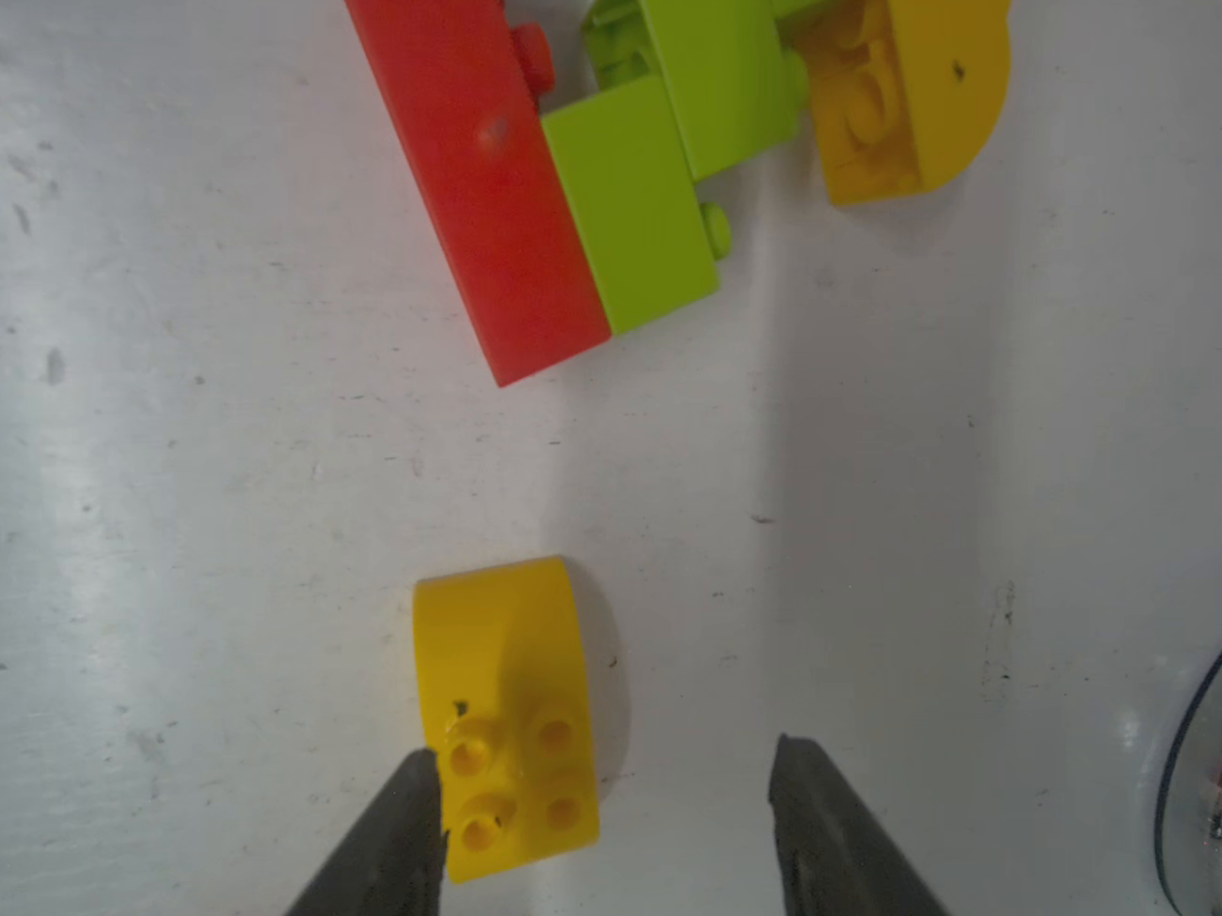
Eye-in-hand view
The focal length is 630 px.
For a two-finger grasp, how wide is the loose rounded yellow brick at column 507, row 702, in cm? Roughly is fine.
I'd say 3 cm.

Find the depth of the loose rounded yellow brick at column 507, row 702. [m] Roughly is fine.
Depth: 0.12 m.

